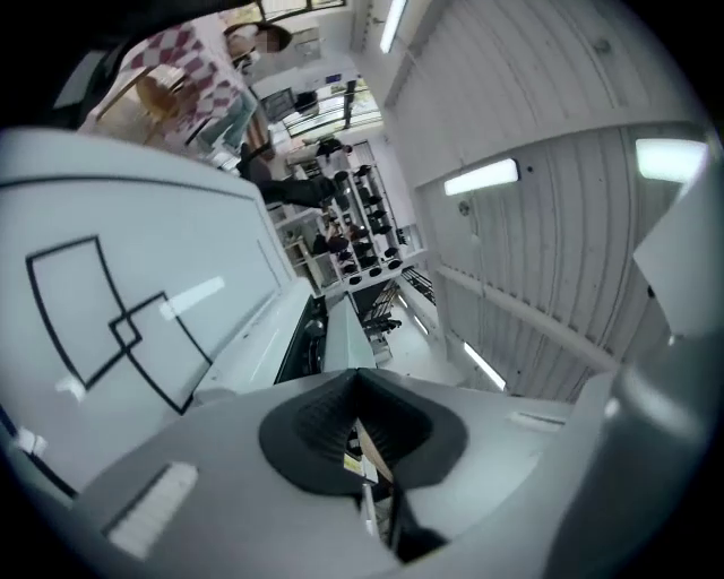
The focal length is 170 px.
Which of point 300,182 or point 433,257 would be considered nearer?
point 300,182

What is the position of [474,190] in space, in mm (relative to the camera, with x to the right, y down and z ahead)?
(1617, -1352, 1944)

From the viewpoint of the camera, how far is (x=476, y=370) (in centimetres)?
358.3

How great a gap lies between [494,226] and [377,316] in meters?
4.492

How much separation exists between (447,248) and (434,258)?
1.620ft

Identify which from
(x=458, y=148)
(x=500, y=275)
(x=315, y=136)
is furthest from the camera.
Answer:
(x=315, y=136)

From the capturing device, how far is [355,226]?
2701 millimetres

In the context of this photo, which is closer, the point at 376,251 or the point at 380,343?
the point at 376,251

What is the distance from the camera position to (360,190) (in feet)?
9.416

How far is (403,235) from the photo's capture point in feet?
13.792

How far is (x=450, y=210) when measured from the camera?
2708 mm

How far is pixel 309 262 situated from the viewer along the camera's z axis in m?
3.058

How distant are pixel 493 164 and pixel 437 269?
2.919m

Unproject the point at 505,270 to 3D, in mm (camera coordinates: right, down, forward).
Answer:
(2080, -224, 2000)

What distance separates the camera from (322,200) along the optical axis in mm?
1330

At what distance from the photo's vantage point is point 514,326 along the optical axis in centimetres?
209.4

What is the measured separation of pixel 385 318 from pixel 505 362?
375.1cm
